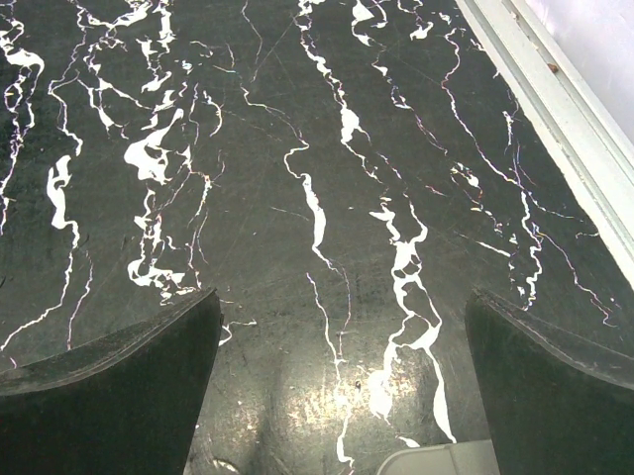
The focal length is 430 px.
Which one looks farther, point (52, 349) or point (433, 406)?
point (52, 349)

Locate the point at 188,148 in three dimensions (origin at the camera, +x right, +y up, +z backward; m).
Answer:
(-0.079, 0.055, -0.271)

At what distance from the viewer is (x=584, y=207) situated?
252mm

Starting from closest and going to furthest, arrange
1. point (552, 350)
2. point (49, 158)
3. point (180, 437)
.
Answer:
point (552, 350), point (180, 437), point (49, 158)

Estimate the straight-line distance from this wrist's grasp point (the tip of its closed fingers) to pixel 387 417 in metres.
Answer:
0.077

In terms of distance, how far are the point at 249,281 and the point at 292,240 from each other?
0.105ft

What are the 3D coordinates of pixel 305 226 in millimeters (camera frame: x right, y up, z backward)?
(-6, 6, -239)

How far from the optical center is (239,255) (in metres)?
0.234

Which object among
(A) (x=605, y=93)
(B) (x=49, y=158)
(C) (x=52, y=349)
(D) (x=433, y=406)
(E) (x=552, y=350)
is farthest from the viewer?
(A) (x=605, y=93)

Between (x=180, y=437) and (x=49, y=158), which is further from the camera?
(x=49, y=158)

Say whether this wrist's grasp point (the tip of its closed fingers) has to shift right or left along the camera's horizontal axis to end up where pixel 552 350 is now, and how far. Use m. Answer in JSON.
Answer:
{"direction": "right", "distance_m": 0.040}

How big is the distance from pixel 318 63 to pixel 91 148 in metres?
0.157

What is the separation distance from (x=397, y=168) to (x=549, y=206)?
0.089m

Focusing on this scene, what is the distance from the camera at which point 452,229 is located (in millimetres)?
232

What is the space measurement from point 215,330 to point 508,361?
0.091 m

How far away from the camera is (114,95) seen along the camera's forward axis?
0.298 metres

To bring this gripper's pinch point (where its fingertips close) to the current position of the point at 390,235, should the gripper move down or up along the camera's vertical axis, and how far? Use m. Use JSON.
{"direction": "up", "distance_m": 0.022}

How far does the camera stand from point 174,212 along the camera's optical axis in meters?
0.250

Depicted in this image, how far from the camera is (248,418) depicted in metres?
0.195

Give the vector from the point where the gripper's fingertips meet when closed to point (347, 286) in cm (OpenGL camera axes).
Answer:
(0.7, -0.5, -7.2)

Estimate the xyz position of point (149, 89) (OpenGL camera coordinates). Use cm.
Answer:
(-11.3, 10.0, -29.8)

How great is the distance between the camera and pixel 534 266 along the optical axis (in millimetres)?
218

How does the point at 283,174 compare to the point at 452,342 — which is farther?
the point at 283,174

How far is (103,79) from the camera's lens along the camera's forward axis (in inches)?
12.05

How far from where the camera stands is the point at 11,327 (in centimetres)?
22.4

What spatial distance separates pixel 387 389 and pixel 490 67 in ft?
0.741

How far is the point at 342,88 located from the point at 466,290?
157 millimetres
